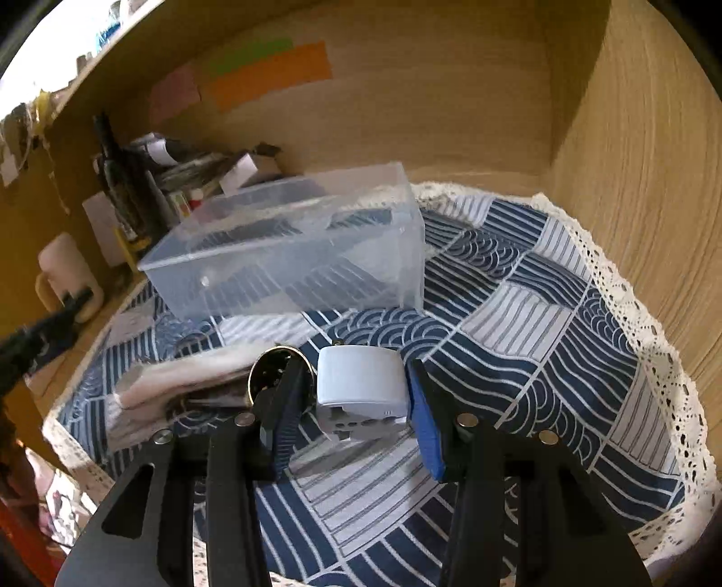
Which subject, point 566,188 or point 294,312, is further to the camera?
point 566,188

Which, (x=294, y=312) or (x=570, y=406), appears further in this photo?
(x=294, y=312)

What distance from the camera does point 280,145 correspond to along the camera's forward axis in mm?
389

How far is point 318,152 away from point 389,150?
0.110 meters

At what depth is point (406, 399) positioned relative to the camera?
98mm

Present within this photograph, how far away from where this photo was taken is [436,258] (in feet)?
0.862

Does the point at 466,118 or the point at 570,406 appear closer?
the point at 570,406

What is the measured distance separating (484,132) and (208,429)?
0.462 metres

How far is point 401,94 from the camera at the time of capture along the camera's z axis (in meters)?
0.305

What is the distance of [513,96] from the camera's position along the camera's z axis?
0.261 meters

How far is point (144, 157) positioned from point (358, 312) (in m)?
0.407

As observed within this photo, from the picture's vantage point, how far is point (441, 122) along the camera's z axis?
1.051ft

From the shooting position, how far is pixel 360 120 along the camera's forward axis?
0.344 metres

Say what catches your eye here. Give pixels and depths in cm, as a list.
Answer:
- bin [289,258]: 19.5 cm
- white power adapter [361,384]: 10.0 cm

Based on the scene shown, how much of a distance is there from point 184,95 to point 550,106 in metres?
0.596

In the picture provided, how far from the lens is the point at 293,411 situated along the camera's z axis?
8.6 centimetres

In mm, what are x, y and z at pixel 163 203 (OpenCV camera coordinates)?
(-303, -153, 346)

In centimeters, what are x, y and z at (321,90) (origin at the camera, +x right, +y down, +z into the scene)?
(-4.8, -30.4, 31.9)
